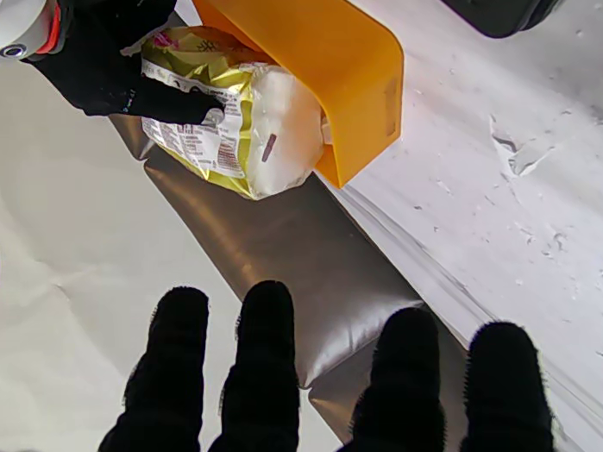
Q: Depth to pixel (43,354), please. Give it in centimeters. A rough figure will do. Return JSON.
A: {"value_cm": 58}
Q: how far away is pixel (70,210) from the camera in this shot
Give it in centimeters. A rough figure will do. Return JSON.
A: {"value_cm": 62}
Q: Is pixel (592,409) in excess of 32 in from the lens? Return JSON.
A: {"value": false}
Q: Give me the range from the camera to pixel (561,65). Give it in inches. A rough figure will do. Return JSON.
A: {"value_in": 8}
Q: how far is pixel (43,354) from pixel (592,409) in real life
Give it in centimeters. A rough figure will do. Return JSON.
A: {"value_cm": 60}
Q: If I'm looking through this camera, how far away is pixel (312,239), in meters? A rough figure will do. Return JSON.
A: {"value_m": 0.64}
